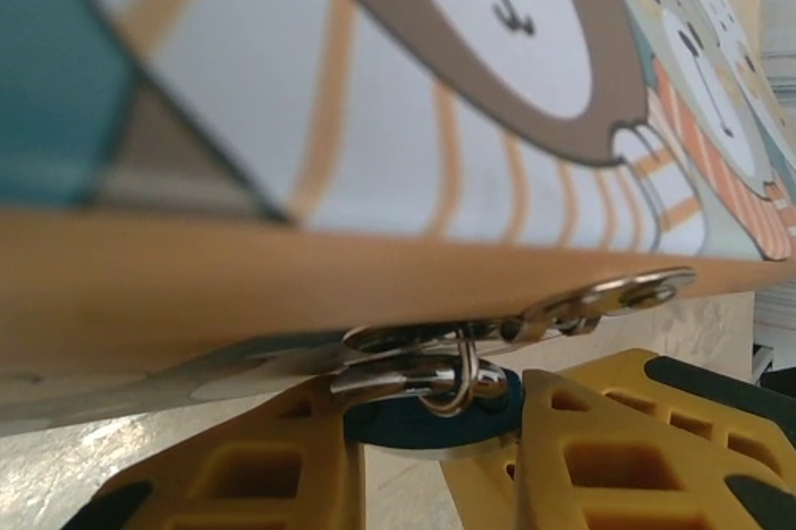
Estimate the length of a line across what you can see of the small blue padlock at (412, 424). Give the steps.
Real span ~ 2.3 cm
Edge pixels: (353, 441), (523, 395)
Span in the image = sqrt((523 - 353)**2 + (441 - 395)**2) = 176 px
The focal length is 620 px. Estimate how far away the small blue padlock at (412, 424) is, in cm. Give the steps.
Distance from the camera = focal length * real span / span in the image = 620 * 2.3 / 176 = 8.1 cm
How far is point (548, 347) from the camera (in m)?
0.273
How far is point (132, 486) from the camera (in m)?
0.063
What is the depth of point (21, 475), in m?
0.122
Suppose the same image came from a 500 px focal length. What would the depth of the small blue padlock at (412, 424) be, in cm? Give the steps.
Distance from the camera = focal length * real span / span in the image = 500 * 2.3 / 176 = 6.5 cm
